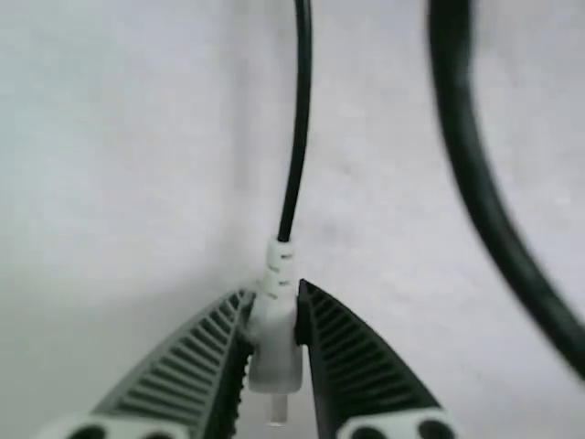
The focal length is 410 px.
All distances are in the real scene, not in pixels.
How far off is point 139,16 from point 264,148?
0.046 m

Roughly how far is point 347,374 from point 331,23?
0.085 meters

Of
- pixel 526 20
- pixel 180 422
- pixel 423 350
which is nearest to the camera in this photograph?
pixel 180 422

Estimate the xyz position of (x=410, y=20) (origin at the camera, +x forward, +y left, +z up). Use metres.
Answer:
(0.109, -0.033, 0.050)

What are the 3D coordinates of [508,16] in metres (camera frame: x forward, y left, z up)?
(0.110, -0.060, 0.052)

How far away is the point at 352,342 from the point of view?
0.101 meters

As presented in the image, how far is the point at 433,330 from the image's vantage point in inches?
6.25

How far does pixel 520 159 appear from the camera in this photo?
0.423 ft

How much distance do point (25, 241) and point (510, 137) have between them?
0.147 m

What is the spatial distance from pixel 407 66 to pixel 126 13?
0.074 meters

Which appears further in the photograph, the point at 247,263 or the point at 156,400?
the point at 247,263

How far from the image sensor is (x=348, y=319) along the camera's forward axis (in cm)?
10.9

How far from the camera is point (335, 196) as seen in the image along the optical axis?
0.127m

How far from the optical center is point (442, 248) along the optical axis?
0.143 m

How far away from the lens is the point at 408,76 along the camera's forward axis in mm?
115

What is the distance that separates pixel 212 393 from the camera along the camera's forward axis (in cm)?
8.6

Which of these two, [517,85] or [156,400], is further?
[517,85]

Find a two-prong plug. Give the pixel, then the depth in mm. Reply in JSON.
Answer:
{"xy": [272, 351], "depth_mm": 112}
